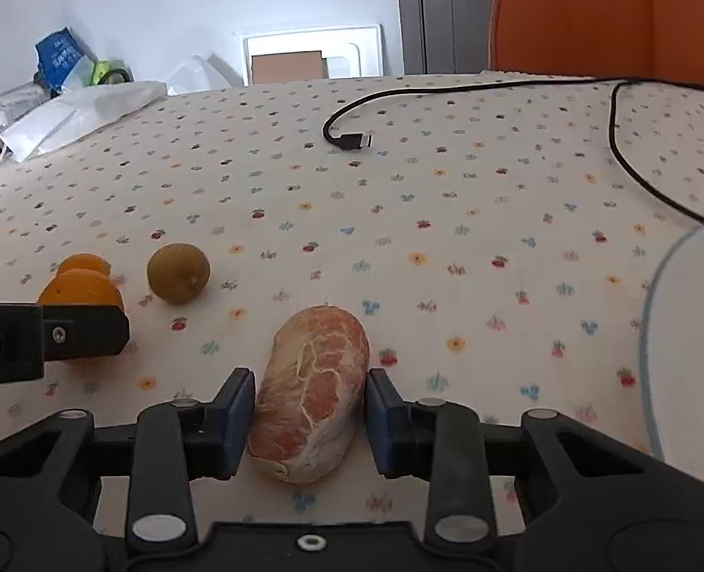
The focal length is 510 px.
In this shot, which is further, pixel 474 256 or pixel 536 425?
pixel 474 256

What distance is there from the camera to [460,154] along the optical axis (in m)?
0.313

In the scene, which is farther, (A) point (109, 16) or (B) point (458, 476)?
(A) point (109, 16)

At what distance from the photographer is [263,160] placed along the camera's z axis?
33.2 cm

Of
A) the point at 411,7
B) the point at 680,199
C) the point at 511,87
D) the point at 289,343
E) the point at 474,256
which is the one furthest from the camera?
the point at 411,7

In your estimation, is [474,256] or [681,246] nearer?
[681,246]

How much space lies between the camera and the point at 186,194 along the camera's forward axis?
12.00 inches

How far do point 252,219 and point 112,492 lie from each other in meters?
0.169

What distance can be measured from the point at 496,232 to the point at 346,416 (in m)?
0.148

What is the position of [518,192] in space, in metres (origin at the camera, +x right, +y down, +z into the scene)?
(0.092, -0.050, 0.269)

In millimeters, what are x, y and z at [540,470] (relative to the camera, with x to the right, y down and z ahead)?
(31, 30, 76)

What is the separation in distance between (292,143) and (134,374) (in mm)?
210

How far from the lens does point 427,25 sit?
147.5cm

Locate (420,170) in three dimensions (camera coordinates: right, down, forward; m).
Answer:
(0.041, -0.069, 0.301)

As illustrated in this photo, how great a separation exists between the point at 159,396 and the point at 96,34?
1.932 metres

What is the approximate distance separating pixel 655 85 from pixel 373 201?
13.18 inches

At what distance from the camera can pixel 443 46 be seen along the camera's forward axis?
4.971 ft

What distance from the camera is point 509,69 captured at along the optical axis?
0.538 meters

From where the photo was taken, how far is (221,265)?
0.244 meters

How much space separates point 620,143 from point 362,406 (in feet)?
0.911

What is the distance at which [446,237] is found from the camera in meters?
0.244

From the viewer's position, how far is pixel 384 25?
1.514m

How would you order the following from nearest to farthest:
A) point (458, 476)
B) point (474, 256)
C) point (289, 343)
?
point (458, 476), point (289, 343), point (474, 256)
